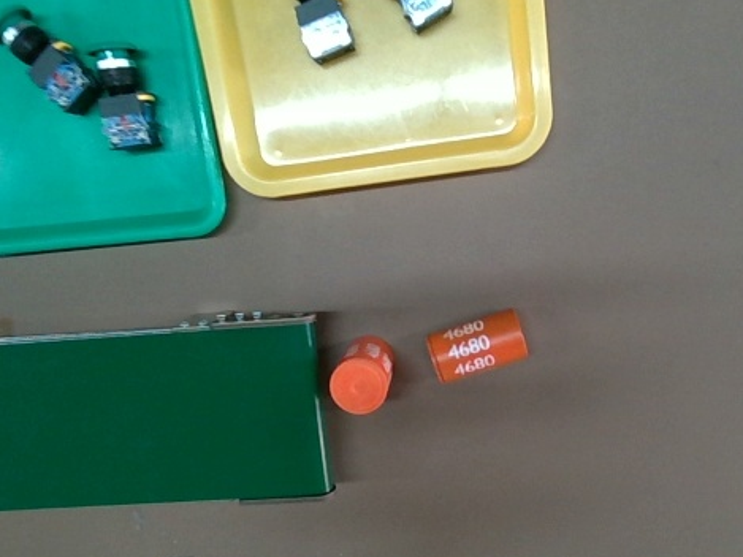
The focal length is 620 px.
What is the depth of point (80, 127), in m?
0.515
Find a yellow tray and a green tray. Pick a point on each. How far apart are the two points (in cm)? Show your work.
Yellow tray: pixel (455, 98), depth ~ 50.2 cm
Green tray: pixel (18, 174), depth ~ 52.6 cm
Difference across the image ~ 38.1 cm
Depth difference = 52.6 - 50.2 = 2.4 cm
Straight-line distance = sqrt(difference across the image**2 + depth difference**2) = sqrt(38.1**2 + 2.4**2) = 38.2 cm
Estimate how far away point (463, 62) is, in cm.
49.4
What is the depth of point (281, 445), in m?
0.513
